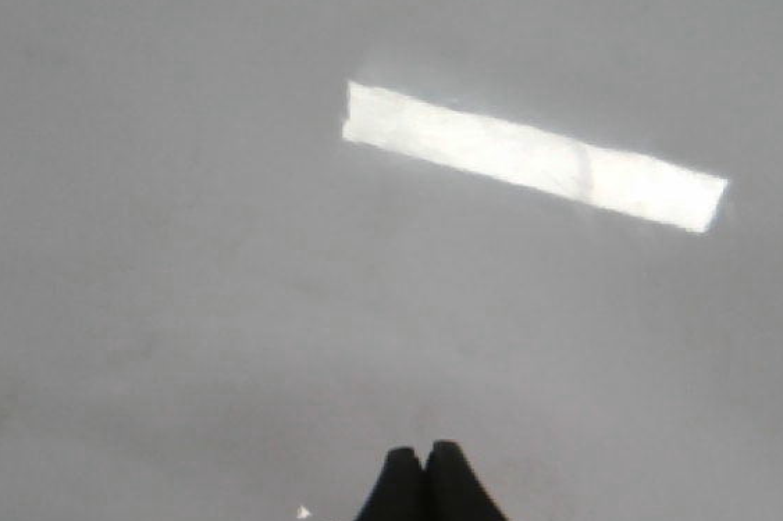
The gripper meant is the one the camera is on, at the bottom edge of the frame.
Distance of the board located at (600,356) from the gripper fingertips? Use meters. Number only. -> 0.095
